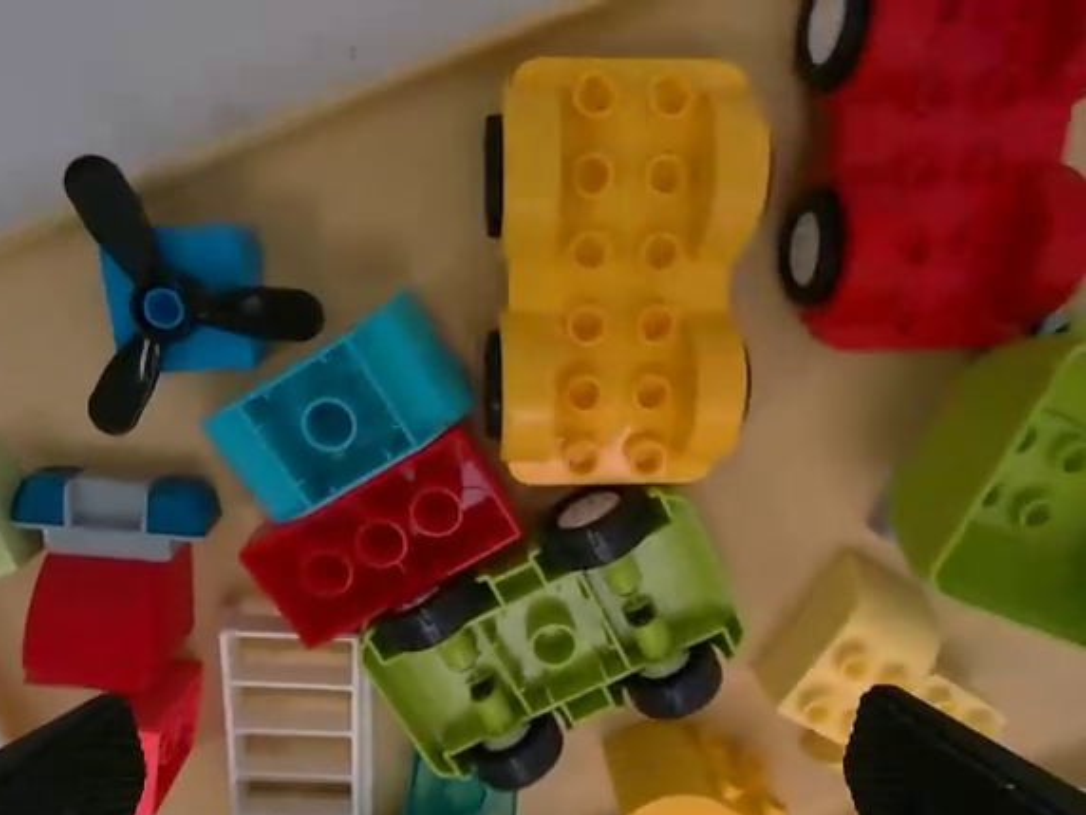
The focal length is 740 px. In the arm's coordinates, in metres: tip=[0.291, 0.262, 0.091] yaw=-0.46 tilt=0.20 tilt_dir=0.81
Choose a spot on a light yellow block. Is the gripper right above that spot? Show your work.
Light yellow block: pixel (859, 648)
Going straight down, the gripper lands at: (474, 506)
Error right in the image ≈ 0.109 m
Error up in the image ≈ -0.047 m
Image right, in the arm's axes = (cos(yaw), sin(yaw)) = (cos(-0.46), sin(-0.46)) = (0.896, -0.444)
Image up, in the arm's axes = (-sin(yaw), cos(yaw)) = (0.444, 0.896)
Move = error right * image right + error up * image up = 0.109 * (0.896, -0.444) + (-0.047) * (0.444, 0.896) = (0.077, -0.091) m
Goal = tip + move = (0.291, 0.262) + (0.077, -0.091) = (0.368, 0.171) m
Distance to move = sqrt(0.077^2 + (-0.091)^2) = 0.119 m
Lined up (within 0.02 m)? 0.119 >= 0.02, so no
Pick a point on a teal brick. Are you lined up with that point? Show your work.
Teal brick: pixel (337, 407)
Going straight down, the gripper lands at: (474, 506)
Error right in the image ≈ -0.032 m
Error up in the image ≈ 0.026 m
Image right, in the arm's axes = (cos(yaw), sin(yaw)) = (cos(-0.46), sin(-0.46)) = (0.896, -0.444)
Image up, in the arm's axes = (-sin(yaw), cos(yaw)) = (0.444, 0.896)
Move = error right * image right + error up * image up = -0.032 * (0.896, -0.444) + 0.026 * (0.444, 0.896) = (-0.017, 0.038) m
Goal = tip + move = (0.291, 0.262) + (-0.017, 0.038) = (0.274, 0.300) m
Distance to move = sqrt((-0.017)^2 + 0.038^2) = 0.042 m
Lined up (within 0.02 m)? 0.042 >= 0.02, so no
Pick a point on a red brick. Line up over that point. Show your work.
Red brick: pixel (380, 538)
Going straight down, the gripper lands at: (474, 506)
Error right in the image ≈ -0.023 m
Error up in the image ≈ -0.007 m
Image right, in the arm's axes = (cos(yaw), sin(yaw)) = (cos(-0.46), sin(-0.46)) = (0.896, -0.444)
Image up, in the arm's axes = (-sin(yaw), cos(yaw)) = (0.444, 0.896)
Move = error right * image right + error up * image up = -0.023 * (0.896, -0.444) + (-0.007) * (0.444, 0.896) = (-0.024, 0.004) m
Goal = tip + move = (0.291, 0.262) + (-0.024, 0.004) = (0.267, 0.266) m
Distance to move = sqrt((-0.024)^2 + 0.004^2) = 0.024 m
Lined up already (within 0.02 m)? 0.024 >= 0.02, so no
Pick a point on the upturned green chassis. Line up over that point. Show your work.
Upturned green chassis: pixel (553, 644)
Going straight down, the gripper lands at: (474, 506)
Error right in the image ≈ 0.022 m
Error up in the image ≈ -0.042 m
Image right, in the arm's axes = (cos(yaw), sin(yaw)) = (cos(-0.46), sin(-0.46)) = (0.896, -0.444)
Image up, in the arm's axes = (-sin(yaw), cos(yaw)) = (0.444, 0.896)
Move = error right * image right + error up * image up = 0.022 * (0.896, -0.444) + (-0.042) * (0.444, 0.896) = (0.001, -0.047) m
Goal = tip + move = (0.291, 0.262) + (0.001, -0.047) = (0.292, 0.215) m
Distance to move = sqrt(0.001^2 + (-0.047)^2) = 0.047 m
Lined up already (within 0.02 m)? 0.047 >= 0.02, so no
